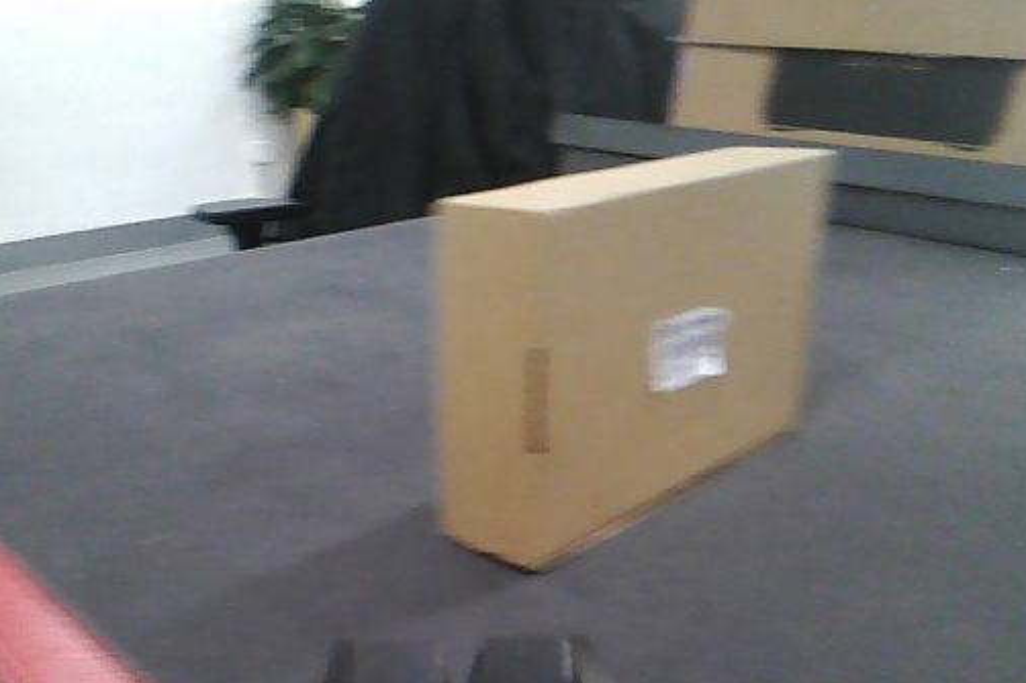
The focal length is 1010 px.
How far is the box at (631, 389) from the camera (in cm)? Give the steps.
Physical span ≈ 16.6 cm
Opposite edges: (630, 519), (634, 165)
Apparent span = √((634 − 630)² + (519 − 165)²) = 354 px
Distance = focal length × physical span / apparent span = 1010 × 16.6 / 354 = 47.4 cm
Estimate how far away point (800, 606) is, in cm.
43.1
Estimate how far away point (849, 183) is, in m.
1.094
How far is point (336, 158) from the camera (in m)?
1.704
